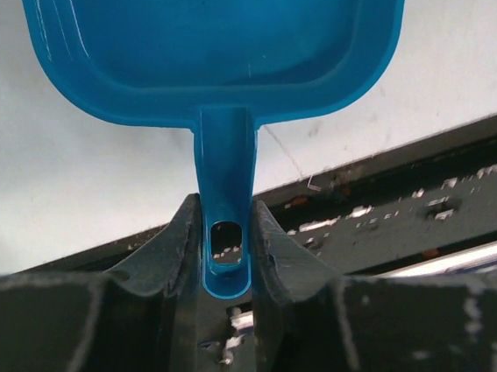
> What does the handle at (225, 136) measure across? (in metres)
0.017 metres
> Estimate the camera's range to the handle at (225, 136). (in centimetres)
12.7 centimetres
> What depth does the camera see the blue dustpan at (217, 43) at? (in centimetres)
13.8 centimetres
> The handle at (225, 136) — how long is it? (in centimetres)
6.5 centimetres
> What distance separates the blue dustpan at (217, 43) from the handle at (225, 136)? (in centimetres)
3.7 centimetres
